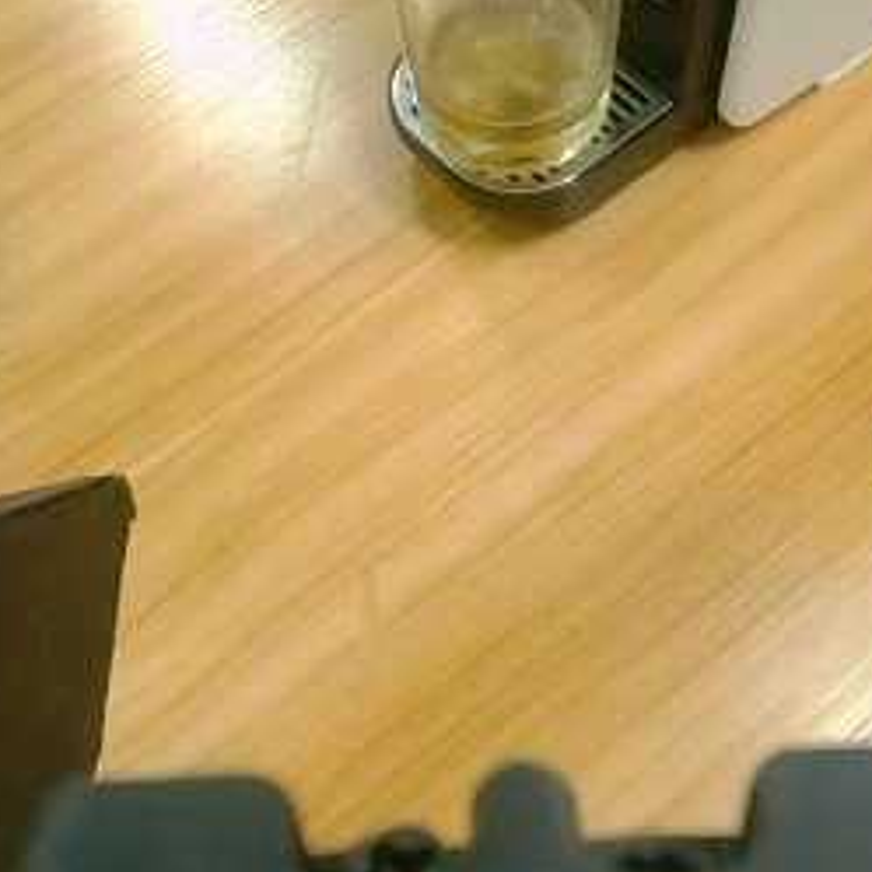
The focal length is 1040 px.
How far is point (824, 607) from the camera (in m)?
0.309
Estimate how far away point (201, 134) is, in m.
0.384
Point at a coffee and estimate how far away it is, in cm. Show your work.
Pixel: (509, 89)
Endpoints: (423, 83), (607, 65)
Apparent size = √((607 − 423)² + (83 − 65)²) = 185 px
Physical size ≈ 5.7 cm
Depth = focal length × physical size / apparent size = 1040 × 5.7 / 185 = 32.0 cm
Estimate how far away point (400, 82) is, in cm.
35.6
